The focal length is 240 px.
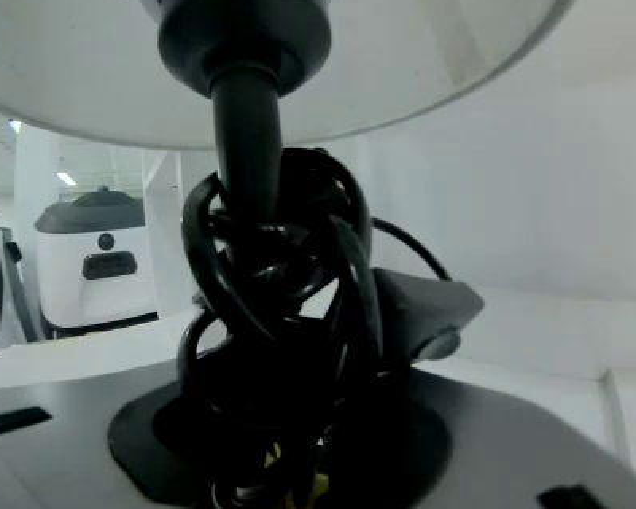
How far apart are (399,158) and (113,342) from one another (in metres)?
0.507

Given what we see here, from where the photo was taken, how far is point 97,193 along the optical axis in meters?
0.567

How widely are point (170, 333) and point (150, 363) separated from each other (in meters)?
0.069

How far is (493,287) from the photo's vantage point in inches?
9.30

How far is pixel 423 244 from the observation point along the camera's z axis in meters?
0.287

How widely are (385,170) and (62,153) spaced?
3968mm

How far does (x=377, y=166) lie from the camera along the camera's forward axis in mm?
310

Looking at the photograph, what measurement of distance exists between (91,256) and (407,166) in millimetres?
833

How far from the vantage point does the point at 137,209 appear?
64.7 cm

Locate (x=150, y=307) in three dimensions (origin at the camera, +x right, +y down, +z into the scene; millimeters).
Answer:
(-534, 188, 666)

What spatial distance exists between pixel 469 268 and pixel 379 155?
179mm

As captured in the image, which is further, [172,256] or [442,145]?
[172,256]

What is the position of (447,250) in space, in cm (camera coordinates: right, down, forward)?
(15.0, -0.2, 26.8)

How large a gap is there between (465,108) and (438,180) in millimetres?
86

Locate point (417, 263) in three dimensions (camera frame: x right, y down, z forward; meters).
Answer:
(0.124, 0.012, 0.298)

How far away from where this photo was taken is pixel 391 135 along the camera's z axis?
28.7cm

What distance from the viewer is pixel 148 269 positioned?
664 mm

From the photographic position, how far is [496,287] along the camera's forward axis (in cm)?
23.4

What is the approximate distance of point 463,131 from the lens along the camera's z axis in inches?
8.90
